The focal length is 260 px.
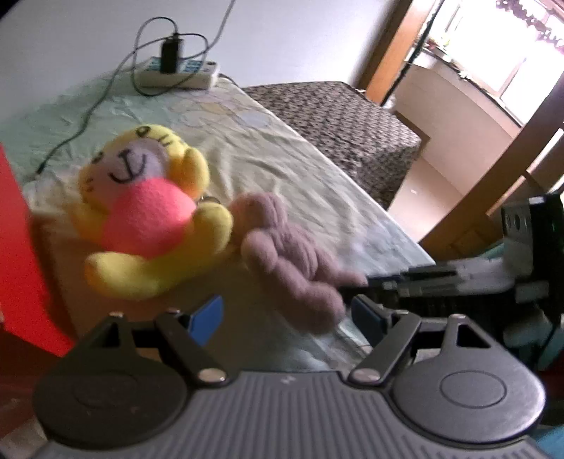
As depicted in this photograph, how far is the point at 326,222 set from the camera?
32.0 centimetres

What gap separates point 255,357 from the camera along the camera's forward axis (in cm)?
20.5

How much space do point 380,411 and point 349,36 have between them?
1160mm

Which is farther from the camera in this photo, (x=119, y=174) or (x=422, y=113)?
(x=422, y=113)

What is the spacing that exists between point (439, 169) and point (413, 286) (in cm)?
242.0

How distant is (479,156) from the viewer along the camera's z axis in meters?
1.76

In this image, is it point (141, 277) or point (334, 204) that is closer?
point (141, 277)

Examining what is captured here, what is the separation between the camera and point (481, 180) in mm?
1057

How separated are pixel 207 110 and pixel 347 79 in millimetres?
938

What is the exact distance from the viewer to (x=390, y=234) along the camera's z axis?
0.34m

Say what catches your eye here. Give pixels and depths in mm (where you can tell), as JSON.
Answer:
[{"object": "yellow plush", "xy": [148, 212], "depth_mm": 177}, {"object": "power strip", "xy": [178, 76], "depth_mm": 392}, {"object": "red box", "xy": [21, 247]}]

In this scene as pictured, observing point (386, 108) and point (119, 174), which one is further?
point (386, 108)

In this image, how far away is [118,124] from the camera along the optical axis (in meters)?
0.32

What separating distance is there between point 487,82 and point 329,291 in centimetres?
234.4

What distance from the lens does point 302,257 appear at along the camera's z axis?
0.688ft

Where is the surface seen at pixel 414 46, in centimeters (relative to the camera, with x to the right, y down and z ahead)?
(69.5, -105.8, 106.9)

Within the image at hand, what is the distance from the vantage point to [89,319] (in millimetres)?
171

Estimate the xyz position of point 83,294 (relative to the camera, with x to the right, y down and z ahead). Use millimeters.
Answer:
(-189, 55, 181)
